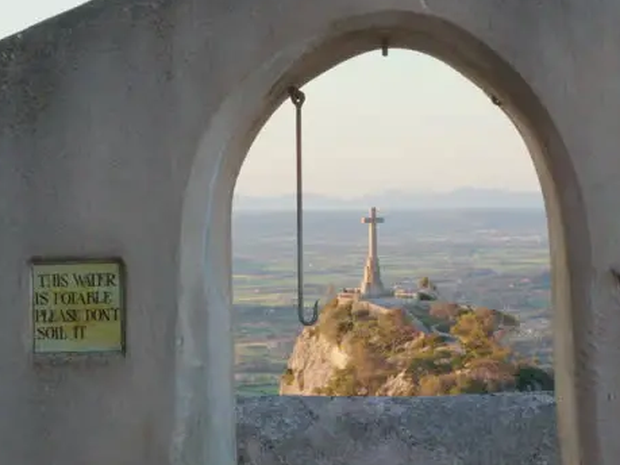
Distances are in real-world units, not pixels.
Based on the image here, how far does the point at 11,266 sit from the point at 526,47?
1.91m

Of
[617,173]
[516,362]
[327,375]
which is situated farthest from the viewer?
[327,375]

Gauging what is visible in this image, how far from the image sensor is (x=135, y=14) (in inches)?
201

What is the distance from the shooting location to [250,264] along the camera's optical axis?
7.78 metres

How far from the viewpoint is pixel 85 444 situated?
513 cm

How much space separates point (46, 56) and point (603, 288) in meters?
2.07

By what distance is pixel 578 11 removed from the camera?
4.95m

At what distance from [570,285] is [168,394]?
1432 millimetres

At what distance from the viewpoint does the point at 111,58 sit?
510 centimetres

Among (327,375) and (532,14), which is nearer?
(532,14)

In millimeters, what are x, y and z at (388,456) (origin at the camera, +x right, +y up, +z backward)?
(384, -1093, -7243)

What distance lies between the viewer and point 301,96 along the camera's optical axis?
18.3ft

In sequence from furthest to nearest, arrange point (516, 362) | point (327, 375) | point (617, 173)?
point (327, 375)
point (516, 362)
point (617, 173)

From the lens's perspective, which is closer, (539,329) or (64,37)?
(64,37)

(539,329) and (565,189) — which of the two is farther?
(539,329)

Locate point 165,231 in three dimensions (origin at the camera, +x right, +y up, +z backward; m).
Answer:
(-0.49, 0.00, -5.07)

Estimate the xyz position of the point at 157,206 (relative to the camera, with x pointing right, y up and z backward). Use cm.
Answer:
(-52, 9, -506)

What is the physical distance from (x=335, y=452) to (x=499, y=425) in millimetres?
811

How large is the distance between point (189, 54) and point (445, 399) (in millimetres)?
2949

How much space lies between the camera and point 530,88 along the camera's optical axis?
4.96m

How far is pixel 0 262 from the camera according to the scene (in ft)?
16.8

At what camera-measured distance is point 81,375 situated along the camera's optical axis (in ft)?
16.8

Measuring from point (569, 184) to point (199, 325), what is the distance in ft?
4.53
